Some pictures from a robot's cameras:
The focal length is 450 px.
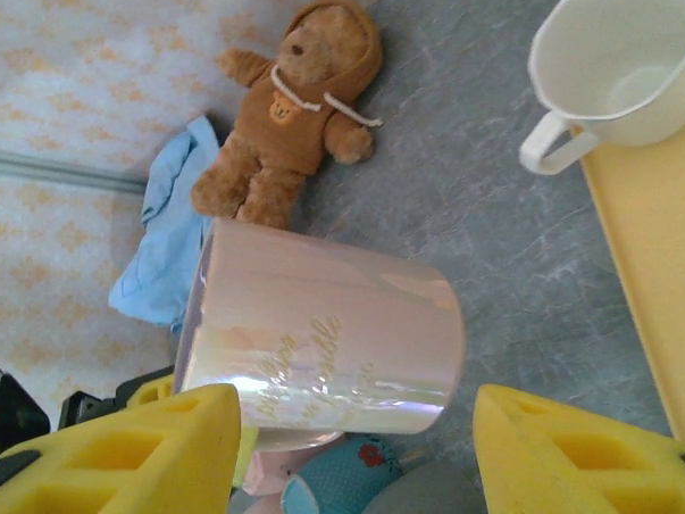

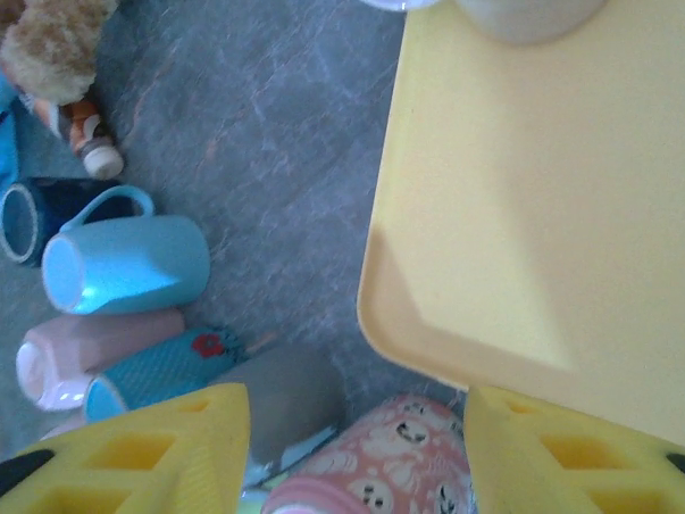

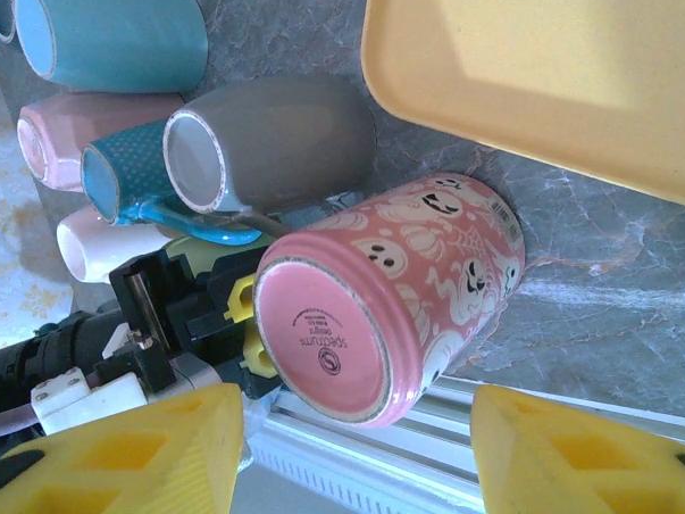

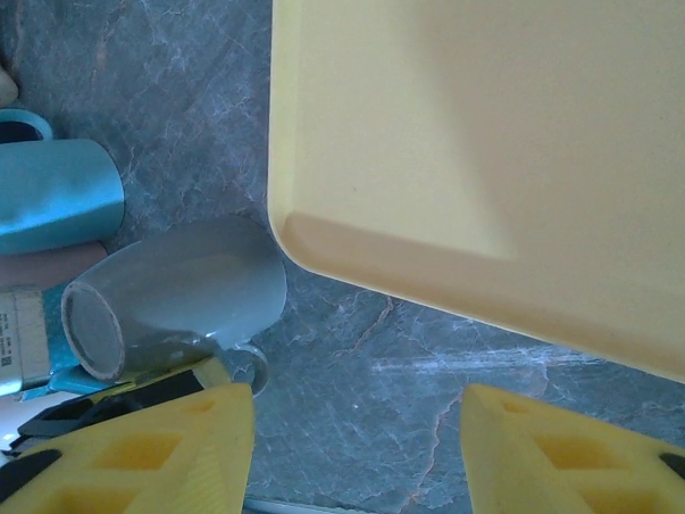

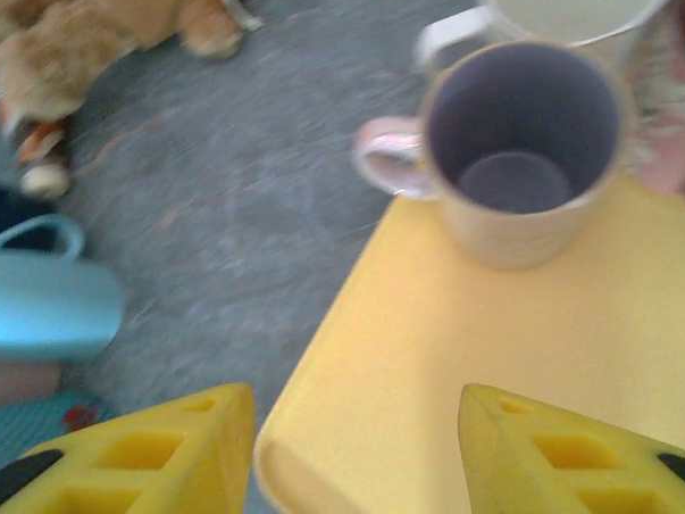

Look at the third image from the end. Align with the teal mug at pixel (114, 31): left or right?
left
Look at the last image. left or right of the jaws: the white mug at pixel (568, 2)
right
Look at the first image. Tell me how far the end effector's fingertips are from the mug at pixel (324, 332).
about 78 millimetres
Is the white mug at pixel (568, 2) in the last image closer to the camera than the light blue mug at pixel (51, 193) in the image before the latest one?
yes
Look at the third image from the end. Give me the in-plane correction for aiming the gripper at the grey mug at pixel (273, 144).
43 millimetres to the left, 16 millimetres up
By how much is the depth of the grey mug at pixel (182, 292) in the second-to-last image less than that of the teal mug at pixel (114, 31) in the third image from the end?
65 millimetres
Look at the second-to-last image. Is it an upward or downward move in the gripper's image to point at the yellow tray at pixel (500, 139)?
up
